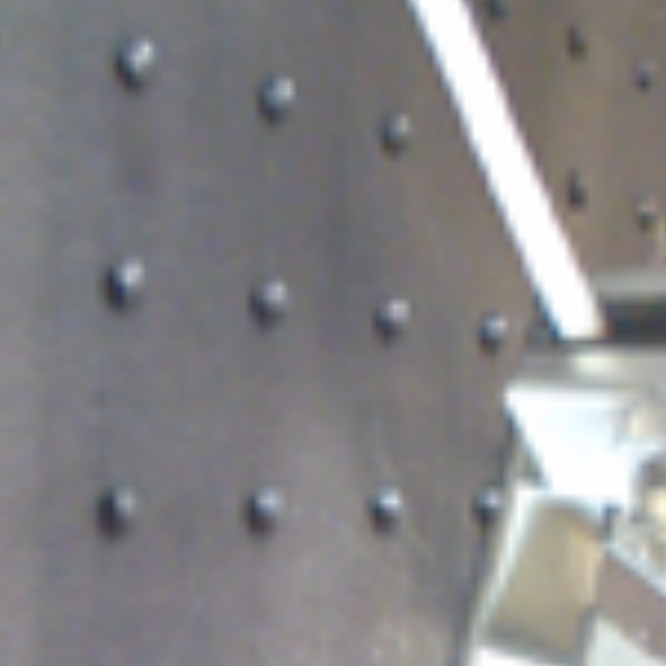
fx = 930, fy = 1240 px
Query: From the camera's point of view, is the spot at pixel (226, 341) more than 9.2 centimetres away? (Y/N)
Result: Y
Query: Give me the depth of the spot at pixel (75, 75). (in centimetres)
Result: It's 12.7 centimetres away.
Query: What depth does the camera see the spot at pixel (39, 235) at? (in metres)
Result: The depth is 0.124 metres.
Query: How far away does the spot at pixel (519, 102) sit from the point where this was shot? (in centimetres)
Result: Around 18.0 centimetres.
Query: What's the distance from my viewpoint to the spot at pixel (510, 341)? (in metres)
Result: It's roughly 0.176 metres from the lens.
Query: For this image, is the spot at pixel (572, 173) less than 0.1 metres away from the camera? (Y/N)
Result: N
